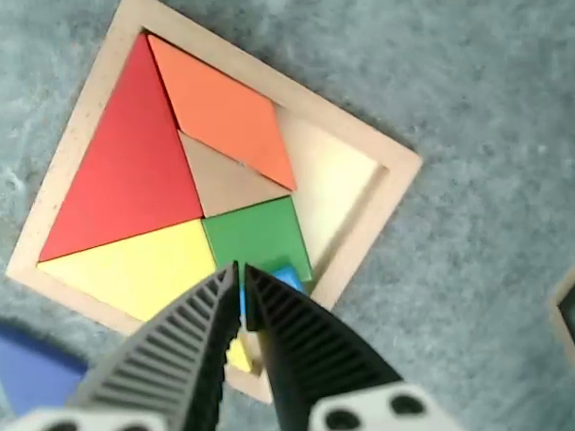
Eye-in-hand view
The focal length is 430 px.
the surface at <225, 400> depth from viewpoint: 187 millimetres
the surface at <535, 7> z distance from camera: 150 millimetres
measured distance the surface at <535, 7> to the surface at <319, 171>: 94 millimetres
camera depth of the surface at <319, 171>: 163 millimetres
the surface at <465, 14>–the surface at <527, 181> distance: 66 millimetres
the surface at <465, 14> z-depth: 151 millimetres
